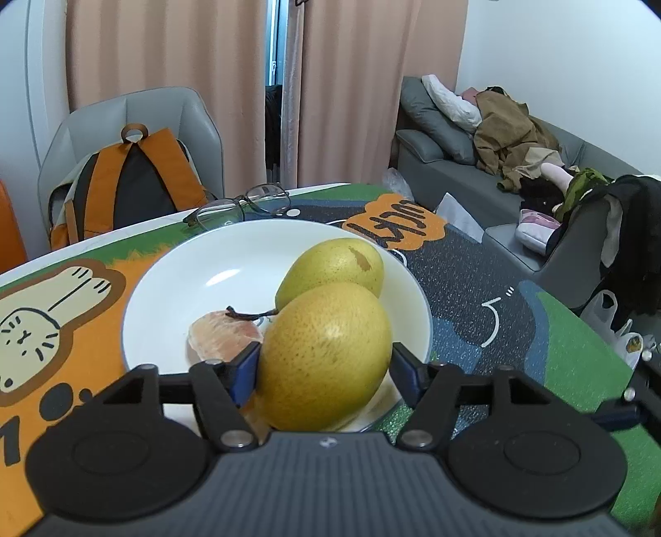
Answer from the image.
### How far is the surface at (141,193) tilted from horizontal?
37 deg

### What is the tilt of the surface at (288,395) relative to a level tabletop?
56 deg

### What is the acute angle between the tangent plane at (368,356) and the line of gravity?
42 deg

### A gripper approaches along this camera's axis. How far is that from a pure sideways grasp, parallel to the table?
37 deg

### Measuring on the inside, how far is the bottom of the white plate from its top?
1.3 inches

